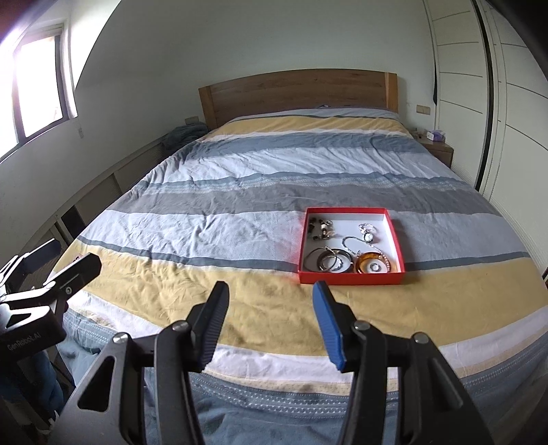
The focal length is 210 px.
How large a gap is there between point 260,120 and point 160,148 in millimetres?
1127

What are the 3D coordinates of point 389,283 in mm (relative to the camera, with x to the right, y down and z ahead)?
(224, 101, 345)

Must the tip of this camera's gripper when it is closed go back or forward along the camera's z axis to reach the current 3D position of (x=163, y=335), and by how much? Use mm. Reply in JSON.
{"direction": "back", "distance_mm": 60}

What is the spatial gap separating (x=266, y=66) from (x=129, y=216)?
1.721 meters

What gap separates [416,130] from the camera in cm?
155.8

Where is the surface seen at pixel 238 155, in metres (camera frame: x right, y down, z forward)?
(-0.178, -0.404, 1.076)

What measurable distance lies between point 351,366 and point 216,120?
2.205 meters

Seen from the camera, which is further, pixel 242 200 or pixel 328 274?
pixel 242 200

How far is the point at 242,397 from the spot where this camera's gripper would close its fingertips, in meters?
0.228

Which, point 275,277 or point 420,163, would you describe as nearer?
point 275,277

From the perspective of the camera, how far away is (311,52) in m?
1.341

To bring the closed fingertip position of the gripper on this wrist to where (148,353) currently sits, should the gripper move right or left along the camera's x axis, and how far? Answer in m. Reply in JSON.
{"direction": "left", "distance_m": 0.051}

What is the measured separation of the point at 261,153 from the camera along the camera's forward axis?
3.382 ft

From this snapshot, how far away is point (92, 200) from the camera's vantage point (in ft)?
3.765

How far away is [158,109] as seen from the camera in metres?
1.696

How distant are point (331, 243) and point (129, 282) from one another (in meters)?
0.506

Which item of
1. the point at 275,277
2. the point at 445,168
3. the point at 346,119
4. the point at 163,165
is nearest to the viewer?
the point at 275,277

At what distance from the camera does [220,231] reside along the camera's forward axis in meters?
0.552

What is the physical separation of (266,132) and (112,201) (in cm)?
136.0

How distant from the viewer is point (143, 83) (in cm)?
137.2

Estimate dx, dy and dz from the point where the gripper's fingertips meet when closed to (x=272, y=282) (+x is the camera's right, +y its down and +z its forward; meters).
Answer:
(0.001, 0.065, 0.269)

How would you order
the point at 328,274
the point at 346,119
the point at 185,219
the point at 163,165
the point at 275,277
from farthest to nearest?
the point at 346,119 → the point at 163,165 → the point at 185,219 → the point at 275,277 → the point at 328,274

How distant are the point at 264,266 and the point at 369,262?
0.222 m

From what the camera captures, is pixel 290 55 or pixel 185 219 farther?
pixel 290 55

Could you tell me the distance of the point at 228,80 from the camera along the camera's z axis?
1595 mm

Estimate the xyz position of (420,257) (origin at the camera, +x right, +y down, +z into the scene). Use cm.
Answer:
(32.9, 6.0, 37.6)

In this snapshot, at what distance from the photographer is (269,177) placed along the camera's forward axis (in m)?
0.763
